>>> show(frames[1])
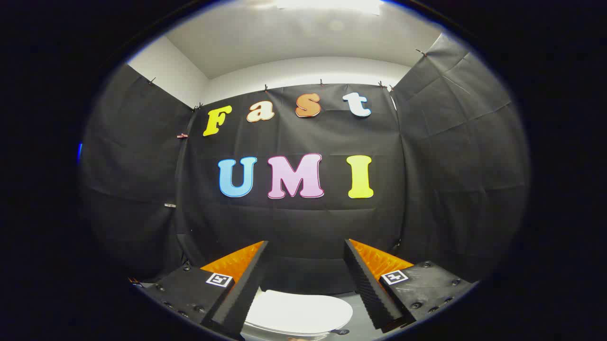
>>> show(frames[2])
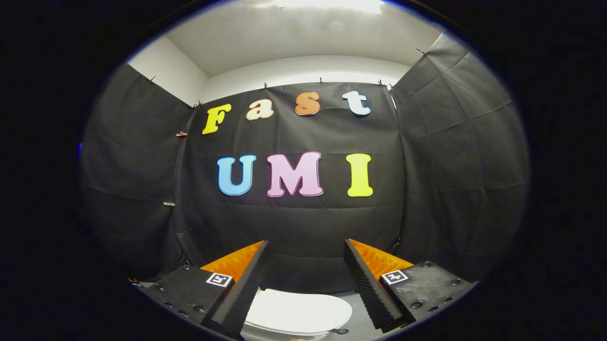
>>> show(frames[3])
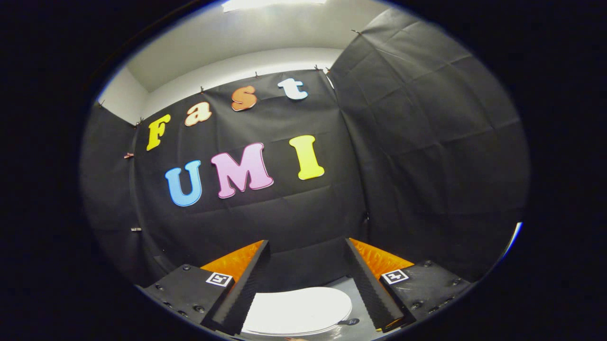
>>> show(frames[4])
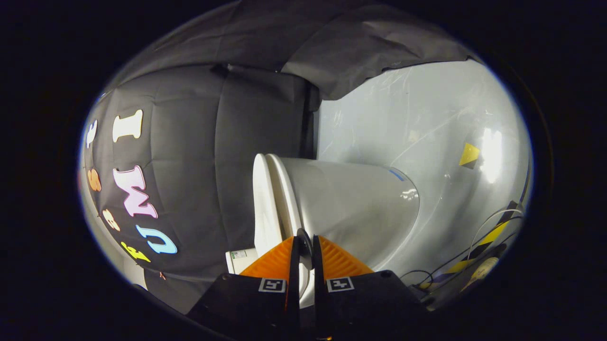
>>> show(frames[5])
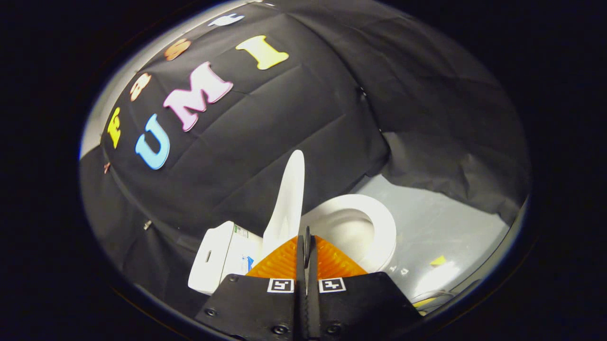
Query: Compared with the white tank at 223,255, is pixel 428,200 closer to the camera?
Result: no
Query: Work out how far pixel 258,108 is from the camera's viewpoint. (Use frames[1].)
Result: 1133 millimeters
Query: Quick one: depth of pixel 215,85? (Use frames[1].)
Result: 1635 millimeters
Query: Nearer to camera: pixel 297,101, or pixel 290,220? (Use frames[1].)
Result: pixel 290,220
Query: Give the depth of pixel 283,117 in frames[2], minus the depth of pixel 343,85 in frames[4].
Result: 555 millimeters
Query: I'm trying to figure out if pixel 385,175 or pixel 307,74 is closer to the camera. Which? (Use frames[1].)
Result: pixel 385,175
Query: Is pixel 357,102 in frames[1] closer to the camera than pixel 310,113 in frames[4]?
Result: no
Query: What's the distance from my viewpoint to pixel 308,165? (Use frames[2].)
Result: 933 millimeters
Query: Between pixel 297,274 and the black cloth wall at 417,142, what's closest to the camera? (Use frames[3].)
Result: the black cloth wall at 417,142
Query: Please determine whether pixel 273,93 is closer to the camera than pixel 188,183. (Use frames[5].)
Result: yes
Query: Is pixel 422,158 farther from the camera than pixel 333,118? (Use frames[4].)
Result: no
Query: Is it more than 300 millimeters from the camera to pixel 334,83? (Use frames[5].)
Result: yes
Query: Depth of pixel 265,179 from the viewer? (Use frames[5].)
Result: 740 millimeters
